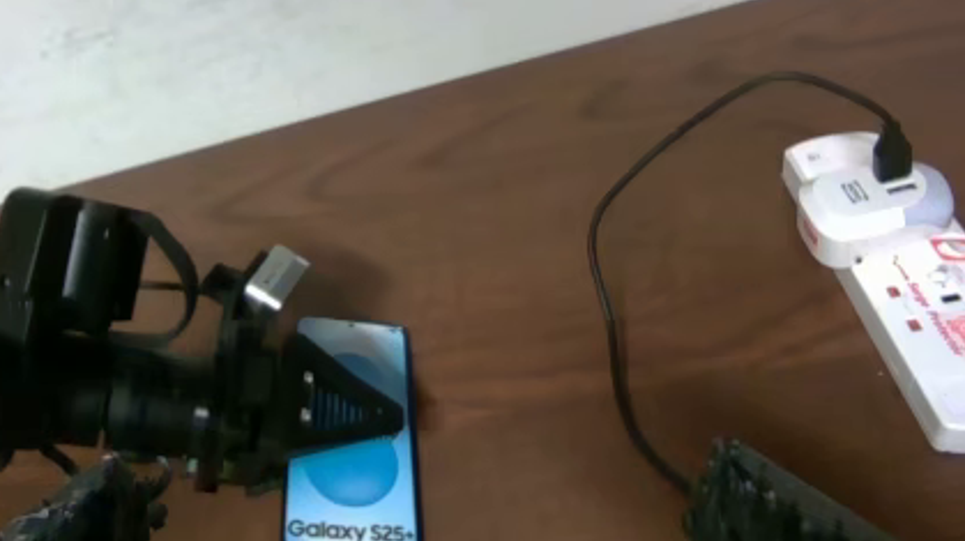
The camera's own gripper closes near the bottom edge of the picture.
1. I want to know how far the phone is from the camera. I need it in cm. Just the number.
40.9
